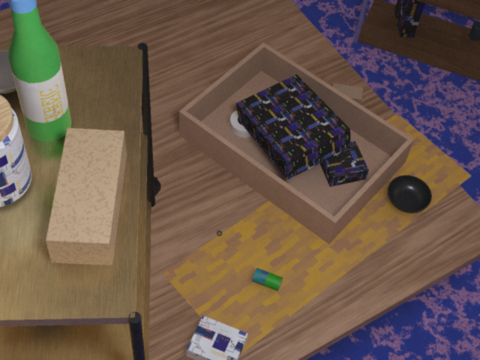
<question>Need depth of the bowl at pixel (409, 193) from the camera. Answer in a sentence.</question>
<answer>From the lens, the bowl at pixel (409, 193) is about 1.55 m away.</answer>
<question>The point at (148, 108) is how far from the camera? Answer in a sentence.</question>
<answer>From the viewpoint of this photo, the point at (148, 108) is 1.27 m away.</answer>
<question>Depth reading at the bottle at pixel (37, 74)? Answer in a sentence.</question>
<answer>The distance between the camera and the bottle at pixel (37, 74) comes out to 0.95 m.</answer>
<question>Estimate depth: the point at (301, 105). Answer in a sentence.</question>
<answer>The point at (301, 105) appears at a camera distance of 1.54 m.</answer>
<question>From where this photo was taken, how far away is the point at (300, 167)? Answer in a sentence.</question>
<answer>The distance between the lens and the point at (300, 167) is 1.49 m.</answer>
